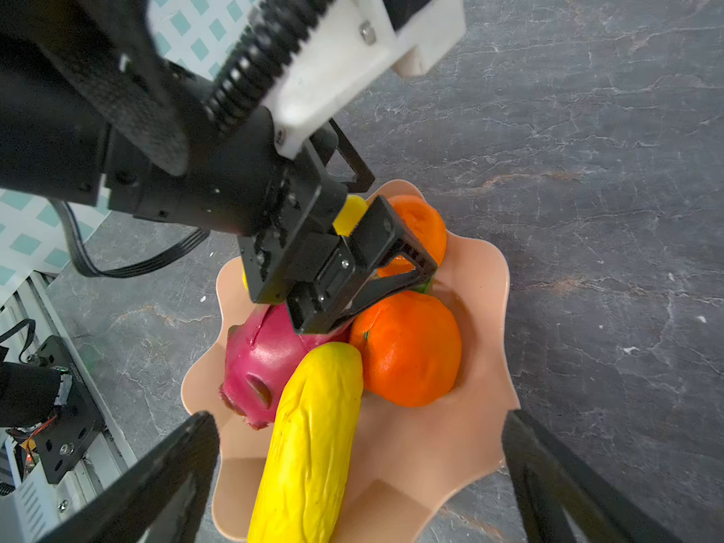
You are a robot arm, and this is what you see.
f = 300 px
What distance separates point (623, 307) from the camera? 22.1 centimetres
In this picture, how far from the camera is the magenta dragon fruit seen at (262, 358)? 19.9 centimetres
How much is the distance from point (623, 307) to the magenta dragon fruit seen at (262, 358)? 25.6 centimetres
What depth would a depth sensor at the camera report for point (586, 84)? 30.3 centimetres
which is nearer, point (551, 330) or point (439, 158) Point (551, 330)
